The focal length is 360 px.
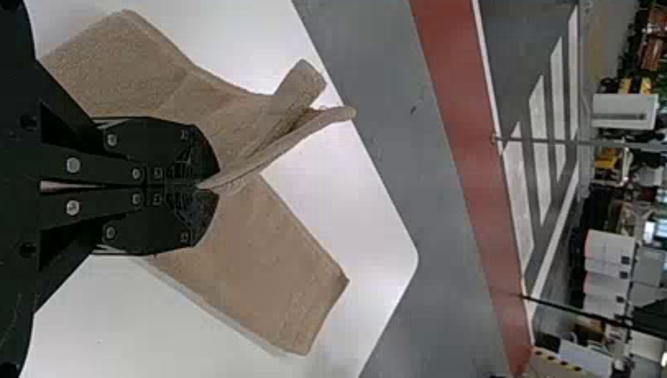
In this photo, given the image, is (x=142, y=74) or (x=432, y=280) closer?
(x=142, y=74)

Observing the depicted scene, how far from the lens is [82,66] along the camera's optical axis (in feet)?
1.03

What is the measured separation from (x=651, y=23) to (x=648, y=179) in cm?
394.1

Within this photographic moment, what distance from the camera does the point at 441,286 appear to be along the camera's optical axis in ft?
9.79

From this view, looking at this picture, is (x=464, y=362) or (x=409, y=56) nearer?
(x=409, y=56)

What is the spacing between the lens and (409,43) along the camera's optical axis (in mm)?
2118

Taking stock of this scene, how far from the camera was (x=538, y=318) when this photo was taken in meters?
5.60

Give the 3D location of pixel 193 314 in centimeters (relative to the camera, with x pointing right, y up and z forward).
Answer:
(-17.6, -15.8, 44.9)

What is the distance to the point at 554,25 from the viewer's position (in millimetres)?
4423

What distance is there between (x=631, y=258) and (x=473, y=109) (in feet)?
18.35

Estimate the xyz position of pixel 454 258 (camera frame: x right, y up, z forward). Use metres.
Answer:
(1.052, -0.608, 3.084)

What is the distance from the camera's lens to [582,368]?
514.8cm

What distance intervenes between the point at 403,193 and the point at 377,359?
1133 mm

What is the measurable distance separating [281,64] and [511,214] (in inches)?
163.44

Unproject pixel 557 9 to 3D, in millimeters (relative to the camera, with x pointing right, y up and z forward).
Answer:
(2853, 2291, 4418)

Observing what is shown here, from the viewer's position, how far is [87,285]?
14.12 inches

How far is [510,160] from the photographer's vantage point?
3.77 meters

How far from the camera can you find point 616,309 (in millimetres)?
6364

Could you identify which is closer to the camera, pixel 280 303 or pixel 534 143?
pixel 280 303

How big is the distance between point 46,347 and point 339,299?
42.9 centimetres

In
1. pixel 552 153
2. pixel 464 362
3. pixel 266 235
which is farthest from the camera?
pixel 552 153

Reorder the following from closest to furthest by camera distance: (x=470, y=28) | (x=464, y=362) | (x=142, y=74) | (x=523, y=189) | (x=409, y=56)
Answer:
(x=142, y=74)
(x=409, y=56)
(x=470, y=28)
(x=464, y=362)
(x=523, y=189)

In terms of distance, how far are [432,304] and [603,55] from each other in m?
7.11
